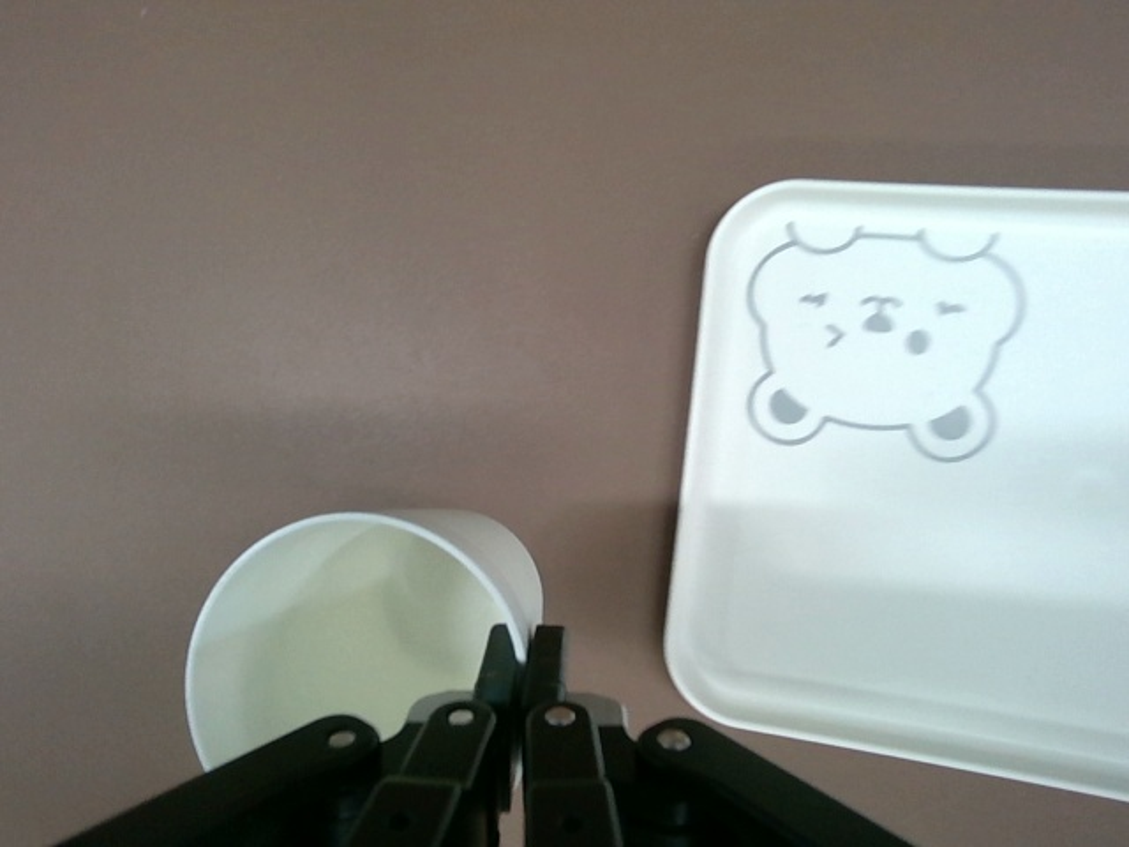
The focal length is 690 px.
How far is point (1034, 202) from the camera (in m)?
0.254
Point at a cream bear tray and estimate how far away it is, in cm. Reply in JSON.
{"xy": [900, 583], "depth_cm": 27.2}
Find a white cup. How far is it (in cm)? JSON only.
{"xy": [355, 613], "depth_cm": 20.8}
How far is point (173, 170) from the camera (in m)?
0.341
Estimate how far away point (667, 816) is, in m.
0.107
